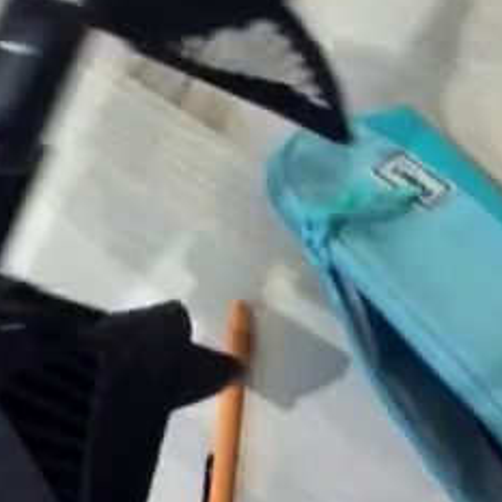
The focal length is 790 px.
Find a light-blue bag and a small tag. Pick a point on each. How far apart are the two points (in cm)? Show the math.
Light-blue bag: pixel (447, 270), depth ≈ 29.6 cm
Small tag: pixel (403, 173), depth ≈ 32.6 cm
Difference across the image ≈ 4.2 cm
Depth difference = 32.6 − 29.6 = 3.0 cm
Straight-line distance = √(difference across the image² + depth difference²) = √(4.2² + 3.0²) = 5.2 cm
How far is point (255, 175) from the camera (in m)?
0.418
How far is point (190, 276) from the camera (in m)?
0.428
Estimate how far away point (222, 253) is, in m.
0.422
